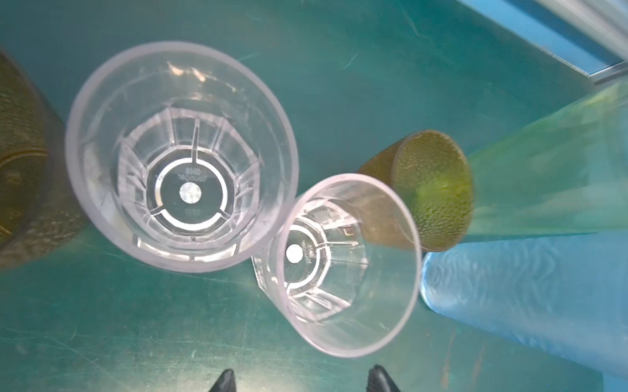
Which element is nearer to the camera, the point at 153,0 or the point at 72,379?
the point at 72,379

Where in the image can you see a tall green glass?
(573,169)

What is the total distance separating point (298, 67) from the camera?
234mm

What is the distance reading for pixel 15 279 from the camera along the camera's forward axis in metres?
0.137

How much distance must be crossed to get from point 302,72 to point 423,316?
0.782ft

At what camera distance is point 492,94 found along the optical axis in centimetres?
34.9

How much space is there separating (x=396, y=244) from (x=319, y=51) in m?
0.172

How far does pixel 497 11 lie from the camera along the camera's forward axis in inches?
14.08

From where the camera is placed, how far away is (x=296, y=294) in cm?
20.2

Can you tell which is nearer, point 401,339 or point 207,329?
point 207,329

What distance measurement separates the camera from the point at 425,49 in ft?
1.004

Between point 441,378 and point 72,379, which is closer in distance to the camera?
point 72,379

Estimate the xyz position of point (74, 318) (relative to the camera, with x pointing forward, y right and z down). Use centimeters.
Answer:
(14.5, -14.1, 6.7)

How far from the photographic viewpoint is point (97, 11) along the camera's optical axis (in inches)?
6.89

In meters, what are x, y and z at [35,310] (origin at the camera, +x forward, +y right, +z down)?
(0.138, -0.156, 0.059)

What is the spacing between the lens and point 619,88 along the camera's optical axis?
174 millimetres

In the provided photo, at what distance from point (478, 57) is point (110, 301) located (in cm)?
42.5

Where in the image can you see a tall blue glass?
(547, 305)

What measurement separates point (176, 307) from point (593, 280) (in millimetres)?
254
